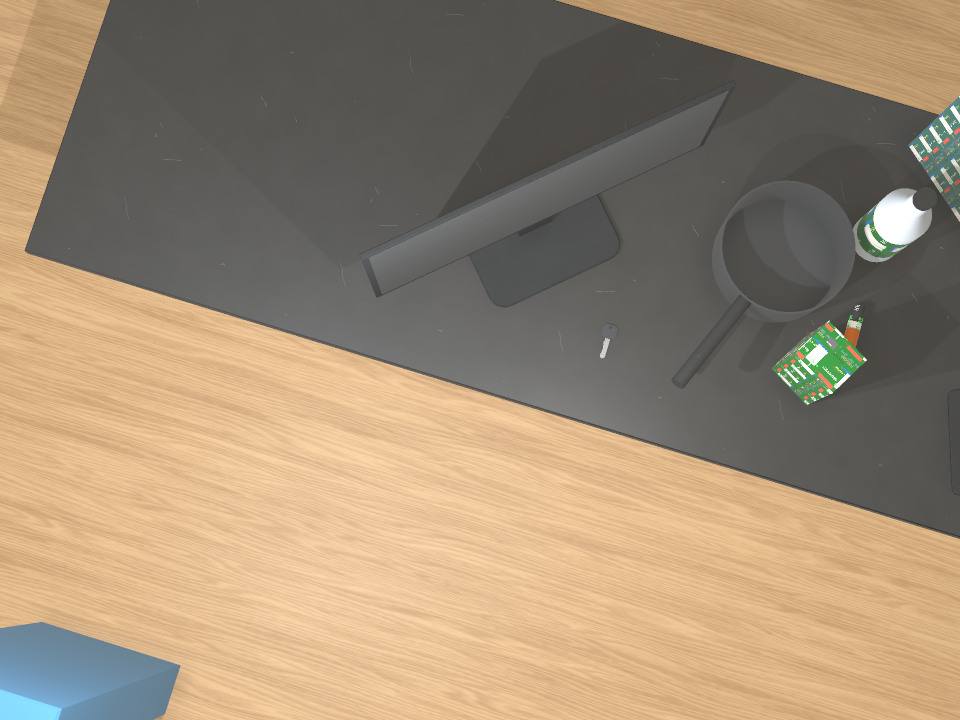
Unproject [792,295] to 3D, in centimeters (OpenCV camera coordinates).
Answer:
(48.0, -9.9, 265.0)

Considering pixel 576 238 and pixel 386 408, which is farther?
pixel 386 408

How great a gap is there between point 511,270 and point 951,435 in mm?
714

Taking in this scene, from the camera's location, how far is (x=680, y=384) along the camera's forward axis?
2.495 metres

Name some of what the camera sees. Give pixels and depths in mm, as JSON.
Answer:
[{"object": "box", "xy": [819, 363], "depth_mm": 2444}, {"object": "battery", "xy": [854, 323], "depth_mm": 2628}]

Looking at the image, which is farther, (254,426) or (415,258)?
(254,426)

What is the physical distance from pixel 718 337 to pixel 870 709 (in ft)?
3.705

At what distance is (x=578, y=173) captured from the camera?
2.318 m

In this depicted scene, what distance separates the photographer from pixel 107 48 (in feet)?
8.848

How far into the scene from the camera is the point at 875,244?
2.559 m

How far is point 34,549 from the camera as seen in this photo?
3.339 m

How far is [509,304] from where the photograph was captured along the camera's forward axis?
2.642 m

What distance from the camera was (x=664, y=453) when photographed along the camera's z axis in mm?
3362

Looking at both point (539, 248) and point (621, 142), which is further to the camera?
point (539, 248)

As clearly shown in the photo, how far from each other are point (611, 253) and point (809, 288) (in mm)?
309

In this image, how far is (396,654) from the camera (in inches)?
130.61

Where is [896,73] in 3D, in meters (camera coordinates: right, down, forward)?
(0.832, -0.572, 3.448)

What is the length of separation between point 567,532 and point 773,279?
876mm
